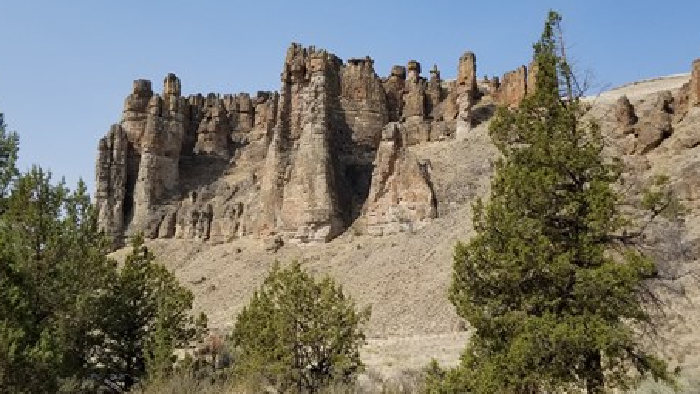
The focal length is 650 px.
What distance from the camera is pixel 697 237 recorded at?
118 feet

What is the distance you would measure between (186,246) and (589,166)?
63.3 metres

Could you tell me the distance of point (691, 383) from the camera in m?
10.2

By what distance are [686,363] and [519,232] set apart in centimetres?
907

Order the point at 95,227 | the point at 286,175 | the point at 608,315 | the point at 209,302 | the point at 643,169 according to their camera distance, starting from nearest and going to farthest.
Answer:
the point at 608,315 < the point at 95,227 < the point at 643,169 < the point at 209,302 < the point at 286,175

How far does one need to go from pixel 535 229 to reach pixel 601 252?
1.20 meters

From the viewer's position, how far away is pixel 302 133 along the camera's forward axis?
70129 mm

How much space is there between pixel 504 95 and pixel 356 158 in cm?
1770

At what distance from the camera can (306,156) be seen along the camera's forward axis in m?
67.5

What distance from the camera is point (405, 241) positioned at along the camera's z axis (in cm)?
5618

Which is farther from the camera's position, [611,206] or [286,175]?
[286,175]

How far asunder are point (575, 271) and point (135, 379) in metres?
12.5

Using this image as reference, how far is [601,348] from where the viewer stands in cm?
1094

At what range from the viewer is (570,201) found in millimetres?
12348

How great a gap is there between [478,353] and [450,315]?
93.1 ft

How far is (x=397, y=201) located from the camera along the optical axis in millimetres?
60988

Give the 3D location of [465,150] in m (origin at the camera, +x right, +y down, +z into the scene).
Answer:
(11.44, -4.61, 64.98)

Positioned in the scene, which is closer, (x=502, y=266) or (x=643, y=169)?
(x=502, y=266)

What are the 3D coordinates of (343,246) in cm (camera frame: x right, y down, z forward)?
(-63, 471, 6175)

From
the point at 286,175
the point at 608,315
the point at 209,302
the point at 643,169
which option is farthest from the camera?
the point at 286,175

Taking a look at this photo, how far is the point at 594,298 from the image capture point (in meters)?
11.5

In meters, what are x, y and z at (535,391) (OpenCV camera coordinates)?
(3.13, 3.30, 11.21)

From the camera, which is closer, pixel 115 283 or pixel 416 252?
pixel 115 283
